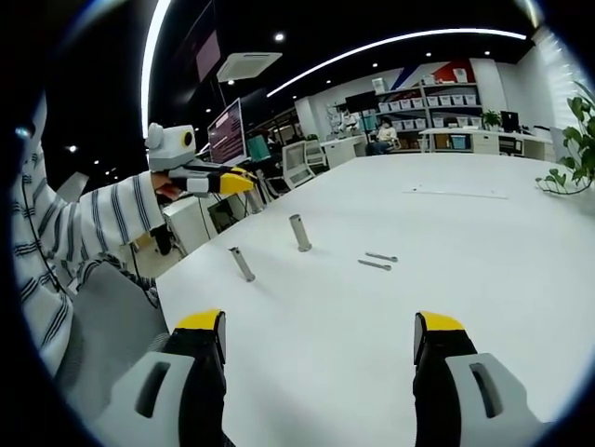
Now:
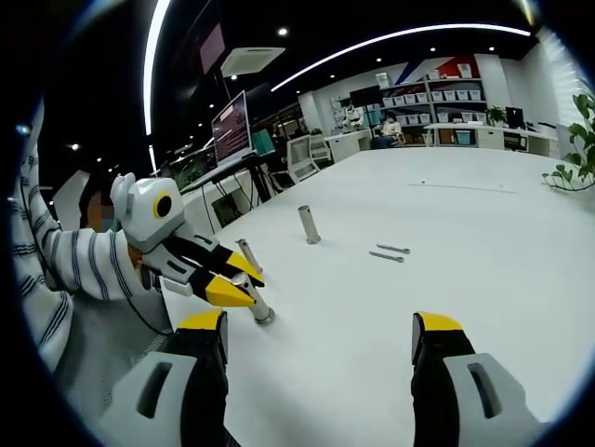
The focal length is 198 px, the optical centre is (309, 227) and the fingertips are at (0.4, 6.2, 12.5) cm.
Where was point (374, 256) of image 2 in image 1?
[363, 264]
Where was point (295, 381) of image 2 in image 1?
[288, 382]
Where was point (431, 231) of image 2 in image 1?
[421, 238]
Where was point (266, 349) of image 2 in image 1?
[261, 352]
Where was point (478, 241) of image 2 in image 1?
[468, 247]
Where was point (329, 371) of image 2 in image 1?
[321, 373]
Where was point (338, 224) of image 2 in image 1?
[330, 232]
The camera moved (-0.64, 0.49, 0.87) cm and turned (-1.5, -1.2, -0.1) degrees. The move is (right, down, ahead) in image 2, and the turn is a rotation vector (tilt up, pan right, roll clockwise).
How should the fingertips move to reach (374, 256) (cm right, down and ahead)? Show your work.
Match in image 1: (363, 264)
Lens distortion: small
With the camera's turn undone = (363, 264) rotated by (1.5, 1.2, 0.1) degrees = (367, 259)
Shift in x = 367 − 374 = -7 px, too small to triangulate
Estimated depth ≈ 26.4 cm
Right of the camera ≈ 9.1 cm
Down from the camera ≈ 3.9 cm
From the fingertips = (right, down, depth) − fingertips = (9.1, 3.9, 26.4) − (0.4, 6.2, 12.5) = (8.7, -2.3, 13.9) cm
Between the fingers? no
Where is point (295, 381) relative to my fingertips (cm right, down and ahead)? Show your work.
Match in image 1: (288, 382)
Lens distortion: too large to triangulate
Estimated depth ≈ 13.8 cm
Right of the camera ≈ -1.3 cm
Down from the camera ≈ 13.8 cm
From the fingertips = (right, down, depth) − fingertips = (-1.3, 13.8, 13.8) − (0.4, 6.2, 12.5) = (-1.7, 7.6, 1.3) cm
Between the fingers? no
